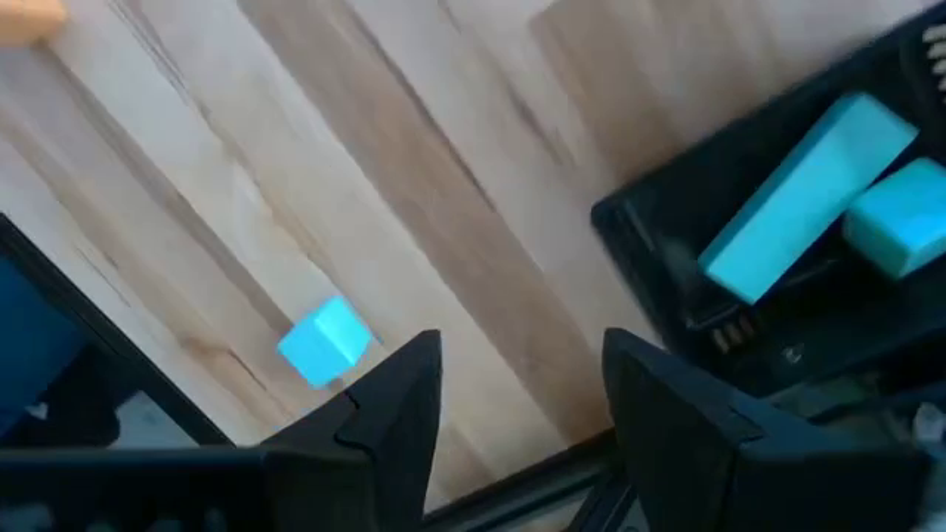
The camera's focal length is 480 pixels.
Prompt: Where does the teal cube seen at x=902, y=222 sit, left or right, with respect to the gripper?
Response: right

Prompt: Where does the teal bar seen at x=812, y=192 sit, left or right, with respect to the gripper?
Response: right

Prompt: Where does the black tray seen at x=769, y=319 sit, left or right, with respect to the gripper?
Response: right

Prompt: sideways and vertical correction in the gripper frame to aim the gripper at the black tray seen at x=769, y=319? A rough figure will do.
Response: 0.13 m right and 0.05 m down

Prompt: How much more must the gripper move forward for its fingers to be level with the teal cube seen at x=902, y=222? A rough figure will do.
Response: 0.09 m

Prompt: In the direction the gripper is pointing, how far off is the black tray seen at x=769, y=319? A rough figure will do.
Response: 0.12 m

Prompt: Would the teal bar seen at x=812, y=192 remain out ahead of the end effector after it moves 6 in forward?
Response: no

